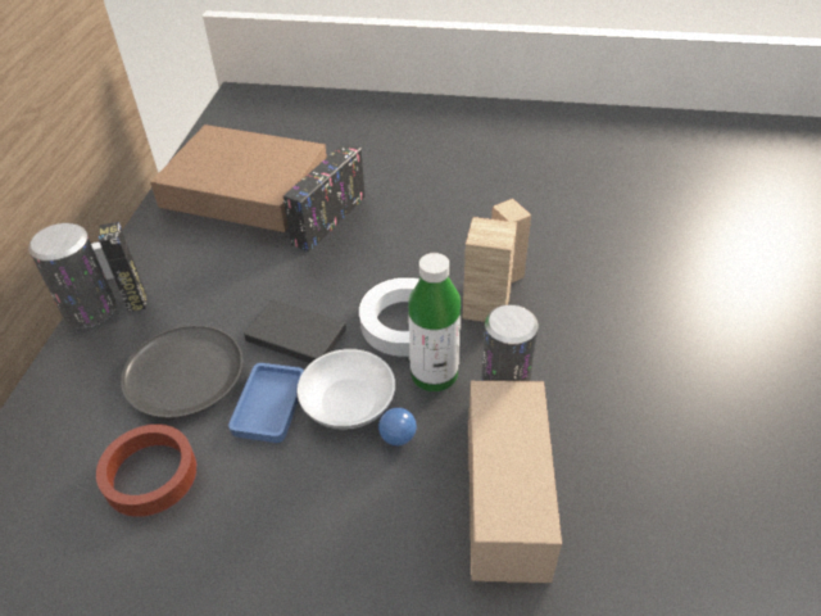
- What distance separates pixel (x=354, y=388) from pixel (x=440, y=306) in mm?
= 163
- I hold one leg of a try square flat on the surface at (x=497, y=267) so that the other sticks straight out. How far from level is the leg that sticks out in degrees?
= 0
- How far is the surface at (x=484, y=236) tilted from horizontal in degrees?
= 0
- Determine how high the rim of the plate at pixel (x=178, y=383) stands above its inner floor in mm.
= 9
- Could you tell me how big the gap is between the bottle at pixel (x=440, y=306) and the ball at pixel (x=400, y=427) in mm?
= 52
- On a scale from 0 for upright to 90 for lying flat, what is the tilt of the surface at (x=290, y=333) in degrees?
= 90
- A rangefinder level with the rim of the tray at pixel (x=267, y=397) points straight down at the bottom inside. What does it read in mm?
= 9
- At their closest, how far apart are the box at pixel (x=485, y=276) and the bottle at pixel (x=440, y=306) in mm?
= 68
